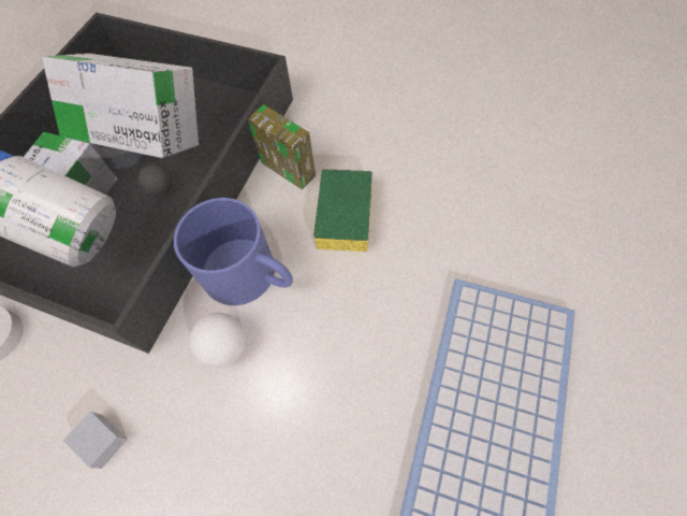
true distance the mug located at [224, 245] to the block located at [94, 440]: 24.1 centimetres
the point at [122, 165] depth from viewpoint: 60.4 centimetres
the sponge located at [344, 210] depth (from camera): 52.8 centimetres
